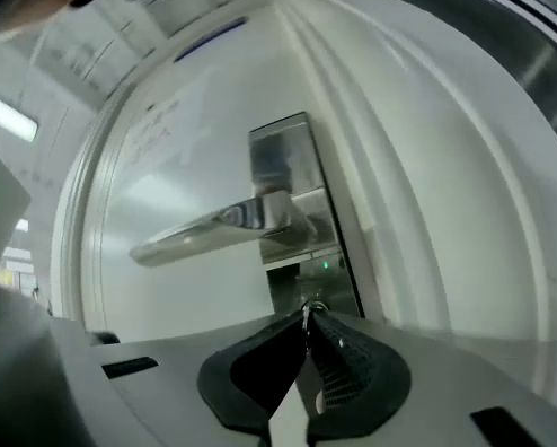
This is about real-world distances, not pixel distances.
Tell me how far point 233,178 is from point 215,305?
135 millimetres

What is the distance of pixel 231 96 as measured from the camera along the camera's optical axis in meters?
0.233

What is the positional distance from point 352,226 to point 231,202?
0.403 feet

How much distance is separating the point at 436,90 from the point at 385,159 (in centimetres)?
7.6

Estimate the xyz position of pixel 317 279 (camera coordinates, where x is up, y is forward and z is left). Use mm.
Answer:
(-41, 119, -28)

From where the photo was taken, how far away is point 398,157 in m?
0.091

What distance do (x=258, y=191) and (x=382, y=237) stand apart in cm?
11.5

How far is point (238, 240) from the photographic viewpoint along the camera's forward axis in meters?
0.099

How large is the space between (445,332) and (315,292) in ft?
0.300

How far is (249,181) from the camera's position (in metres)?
0.177

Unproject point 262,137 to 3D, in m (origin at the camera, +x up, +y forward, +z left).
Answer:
(0.095, 0.179, 0.020)

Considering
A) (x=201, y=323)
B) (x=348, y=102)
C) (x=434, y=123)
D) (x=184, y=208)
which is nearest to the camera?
(x=434, y=123)

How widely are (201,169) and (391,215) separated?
8.61 inches

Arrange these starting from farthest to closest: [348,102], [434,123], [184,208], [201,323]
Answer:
[184,208], [201,323], [348,102], [434,123]

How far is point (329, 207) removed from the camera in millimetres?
129

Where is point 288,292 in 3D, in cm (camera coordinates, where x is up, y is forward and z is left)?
(-5.3, 12.5, -0.7)

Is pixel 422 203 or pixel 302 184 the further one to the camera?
pixel 302 184

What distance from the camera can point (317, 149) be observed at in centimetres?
15.3

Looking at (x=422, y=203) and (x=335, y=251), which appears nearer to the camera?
(x=422, y=203)

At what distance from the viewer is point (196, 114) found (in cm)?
25.5

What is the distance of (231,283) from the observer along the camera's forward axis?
16.0 cm

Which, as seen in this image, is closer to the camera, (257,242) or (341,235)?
(341,235)

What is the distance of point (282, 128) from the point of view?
172 mm
